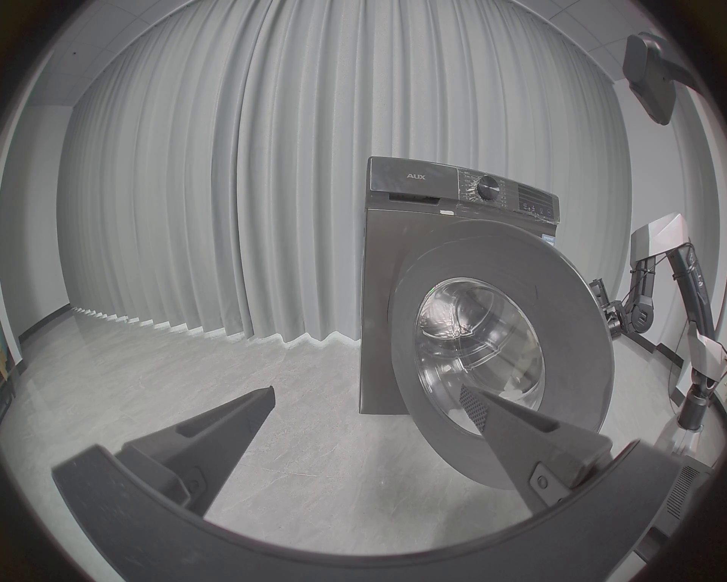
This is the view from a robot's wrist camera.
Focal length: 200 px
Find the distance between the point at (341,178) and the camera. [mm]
885 mm
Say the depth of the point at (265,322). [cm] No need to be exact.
111 cm
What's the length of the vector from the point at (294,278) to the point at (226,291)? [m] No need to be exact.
0.43 m
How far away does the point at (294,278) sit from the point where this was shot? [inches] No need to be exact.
42 in
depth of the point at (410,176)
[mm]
409 mm
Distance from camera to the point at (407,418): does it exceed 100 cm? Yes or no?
no
